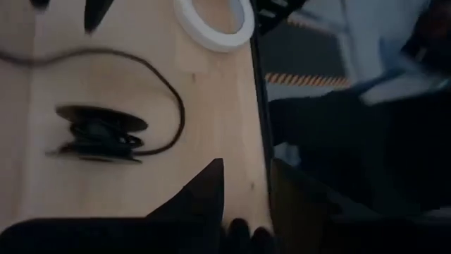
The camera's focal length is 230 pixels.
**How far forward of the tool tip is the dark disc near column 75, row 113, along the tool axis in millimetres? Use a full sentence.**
The dark disc near column 75, row 113 lies ahead of the gripper tips, along the gripper axis, by 63 millimeters.

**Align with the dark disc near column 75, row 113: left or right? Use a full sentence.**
To reach the dark disc near column 75, row 113, the hand has to go left.

